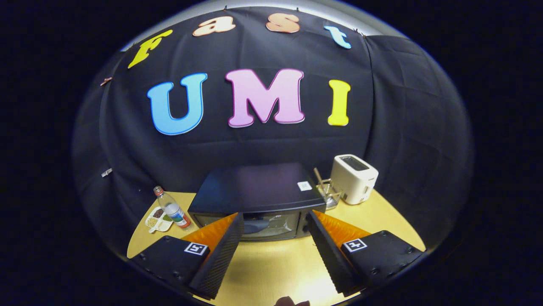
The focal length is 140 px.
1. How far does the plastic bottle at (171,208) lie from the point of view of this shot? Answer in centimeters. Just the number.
31.0
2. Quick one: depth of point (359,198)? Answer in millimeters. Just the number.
453
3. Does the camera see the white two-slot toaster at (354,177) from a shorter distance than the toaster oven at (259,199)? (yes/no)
no
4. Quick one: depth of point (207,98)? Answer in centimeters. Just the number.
50.8
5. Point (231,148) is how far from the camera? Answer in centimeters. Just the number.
62.8
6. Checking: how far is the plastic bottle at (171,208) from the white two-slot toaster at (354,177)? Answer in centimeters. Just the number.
62.8
